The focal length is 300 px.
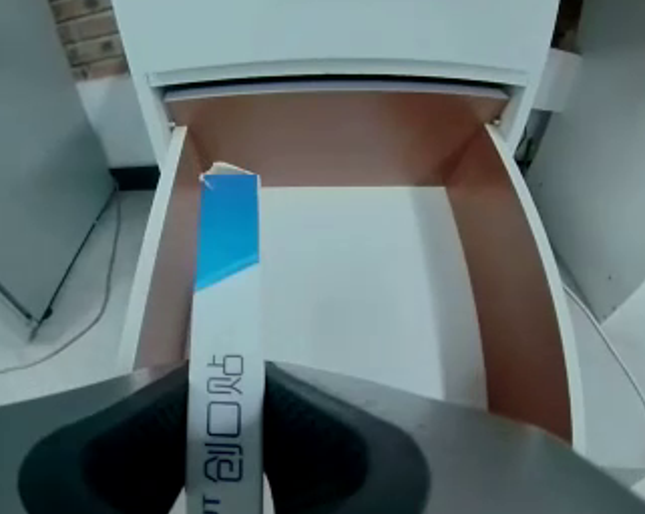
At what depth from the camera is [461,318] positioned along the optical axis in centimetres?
28.1

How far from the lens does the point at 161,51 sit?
0.593 ft

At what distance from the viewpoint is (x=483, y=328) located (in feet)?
0.898

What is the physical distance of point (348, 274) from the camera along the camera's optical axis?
0.925 feet

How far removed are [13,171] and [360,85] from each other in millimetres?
649

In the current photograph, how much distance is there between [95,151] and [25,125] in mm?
308

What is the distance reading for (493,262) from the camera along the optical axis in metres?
0.265

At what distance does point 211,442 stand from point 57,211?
765 mm

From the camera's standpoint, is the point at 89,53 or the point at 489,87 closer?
the point at 489,87

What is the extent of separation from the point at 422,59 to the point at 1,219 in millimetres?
694

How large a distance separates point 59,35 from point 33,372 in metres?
0.807

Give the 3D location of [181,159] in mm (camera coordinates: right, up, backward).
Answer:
(-104, 74, -204)

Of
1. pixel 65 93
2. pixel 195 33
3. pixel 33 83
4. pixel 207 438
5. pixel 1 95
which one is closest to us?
pixel 207 438

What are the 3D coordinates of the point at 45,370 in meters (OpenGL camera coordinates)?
(-0.514, -0.250, -0.425)

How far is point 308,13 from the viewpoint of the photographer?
180mm

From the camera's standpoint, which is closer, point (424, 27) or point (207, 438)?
point (207, 438)

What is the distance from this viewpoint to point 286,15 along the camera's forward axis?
17.9cm

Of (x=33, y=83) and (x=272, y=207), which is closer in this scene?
(x=272, y=207)

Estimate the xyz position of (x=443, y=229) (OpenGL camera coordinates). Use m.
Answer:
(0.121, 0.025, -0.312)

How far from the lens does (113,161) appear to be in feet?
2.491

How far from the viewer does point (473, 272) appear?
29.1cm

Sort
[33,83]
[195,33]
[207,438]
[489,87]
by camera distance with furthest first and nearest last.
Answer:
[33,83]
[489,87]
[195,33]
[207,438]

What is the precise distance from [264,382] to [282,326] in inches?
6.44
